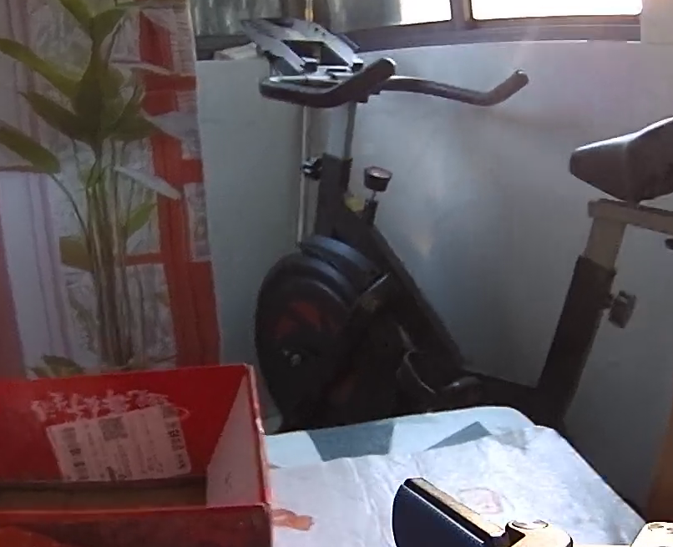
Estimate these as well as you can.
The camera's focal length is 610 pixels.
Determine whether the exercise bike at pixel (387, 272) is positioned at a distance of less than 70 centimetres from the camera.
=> No.
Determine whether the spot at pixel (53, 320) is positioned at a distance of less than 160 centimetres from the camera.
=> Yes.
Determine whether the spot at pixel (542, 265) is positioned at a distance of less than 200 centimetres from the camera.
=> Yes.
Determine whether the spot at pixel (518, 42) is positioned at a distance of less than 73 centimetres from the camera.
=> No.
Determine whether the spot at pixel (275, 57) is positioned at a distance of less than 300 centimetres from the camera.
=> Yes.
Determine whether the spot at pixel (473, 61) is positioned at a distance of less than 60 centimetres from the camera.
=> No.
